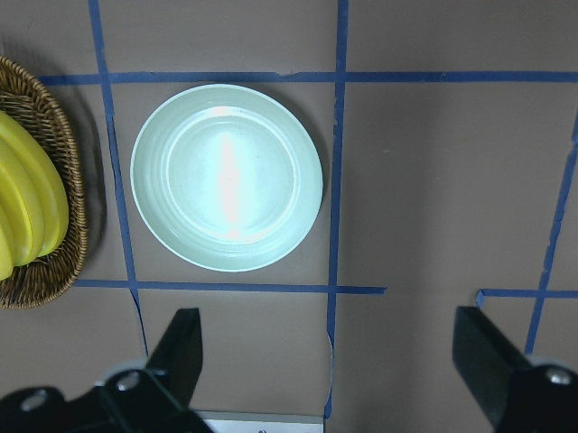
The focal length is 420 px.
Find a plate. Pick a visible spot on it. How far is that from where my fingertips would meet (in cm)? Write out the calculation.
Where the fingertips would meet: at (326, 317), depth ≈ 15.9 cm
Plate: at (228, 179), depth ≈ 44.7 cm
Forward = object depth − fingertip depth = 44.7 − 15.9 = 28.8 cm
Right of the fingertips ≈ -8.3 cm
Down from the fingertips ≈ -7.6 cm
Distance = √(forward² + right² + down²) = √(28.8² + (-8.3)² + (-7.6)²) = 30.9 cm
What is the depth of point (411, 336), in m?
0.51
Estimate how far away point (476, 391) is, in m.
0.13
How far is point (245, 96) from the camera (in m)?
0.41
